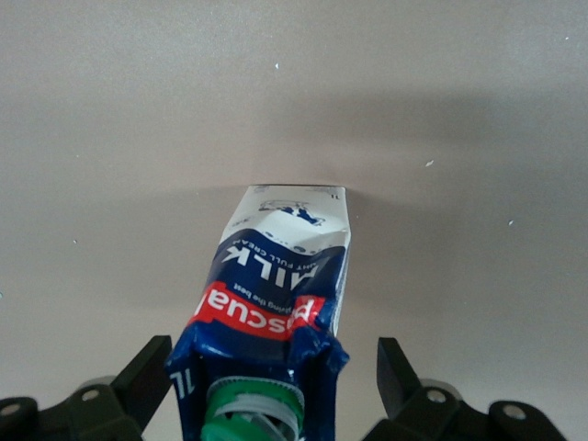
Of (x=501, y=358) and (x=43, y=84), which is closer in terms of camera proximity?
(x=43, y=84)

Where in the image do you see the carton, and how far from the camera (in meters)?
(277,286), 0.144 meters

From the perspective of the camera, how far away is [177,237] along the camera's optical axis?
11.84 inches

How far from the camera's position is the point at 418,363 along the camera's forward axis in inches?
13.30

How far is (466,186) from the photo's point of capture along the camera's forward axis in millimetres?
270

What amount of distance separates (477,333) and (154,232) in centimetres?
29.9

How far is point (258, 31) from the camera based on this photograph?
23.8 centimetres

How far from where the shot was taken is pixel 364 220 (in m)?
0.29

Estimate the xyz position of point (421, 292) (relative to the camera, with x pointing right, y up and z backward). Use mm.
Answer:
(108, -59, -308)

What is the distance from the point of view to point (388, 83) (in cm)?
24.6

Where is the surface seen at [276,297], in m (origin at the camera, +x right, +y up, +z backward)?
(-0.008, -0.028, -0.138)

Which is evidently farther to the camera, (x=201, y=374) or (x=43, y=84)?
(x=43, y=84)

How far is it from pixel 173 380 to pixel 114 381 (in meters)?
0.03

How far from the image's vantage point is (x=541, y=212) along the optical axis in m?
0.28

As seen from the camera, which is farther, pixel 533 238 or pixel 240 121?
pixel 533 238

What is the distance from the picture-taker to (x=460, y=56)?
0.778ft

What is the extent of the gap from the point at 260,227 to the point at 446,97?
168 mm

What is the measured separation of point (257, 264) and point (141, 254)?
0.20 m
